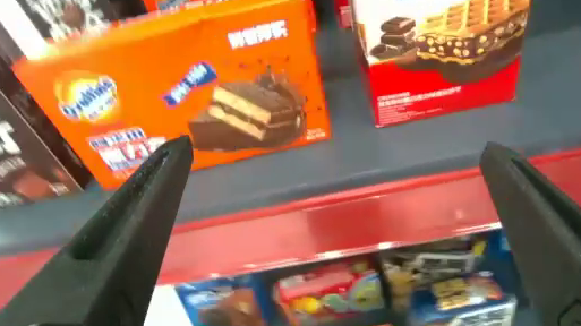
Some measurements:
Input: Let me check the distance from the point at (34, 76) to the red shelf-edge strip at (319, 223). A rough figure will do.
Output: The red shelf-edge strip at (319, 223) lies at a distance from the point at (34, 76) of about 186 mm.
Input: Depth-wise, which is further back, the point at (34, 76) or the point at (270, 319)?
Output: In terms of distance to the camera, between the point at (34, 76) and the point at (270, 319) the larger belongs to the point at (270, 319).
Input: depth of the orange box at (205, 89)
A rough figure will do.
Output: The depth of the orange box at (205, 89) is 235 mm.
